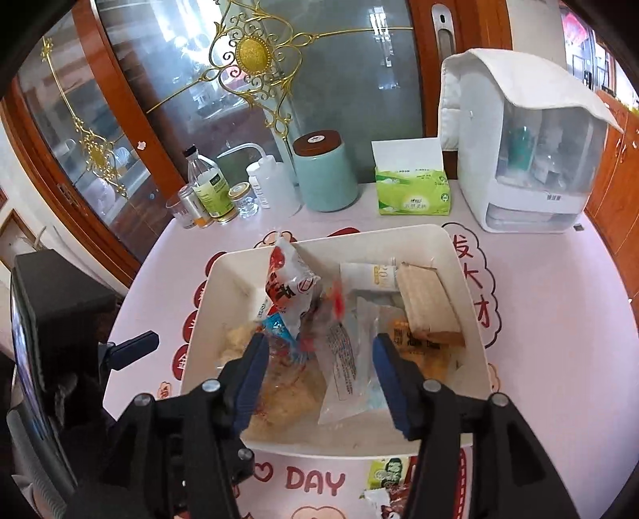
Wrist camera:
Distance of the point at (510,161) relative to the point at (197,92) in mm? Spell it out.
Five hundred eighty-six millimetres.
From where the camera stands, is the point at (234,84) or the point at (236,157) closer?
The point at (234,84).
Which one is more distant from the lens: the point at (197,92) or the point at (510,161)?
The point at (197,92).
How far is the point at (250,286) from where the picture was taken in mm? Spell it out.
Three hundred seventy-five millimetres.
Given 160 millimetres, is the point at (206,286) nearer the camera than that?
No.
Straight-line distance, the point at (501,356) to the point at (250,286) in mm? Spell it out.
Three hundred seventy-five millimetres.
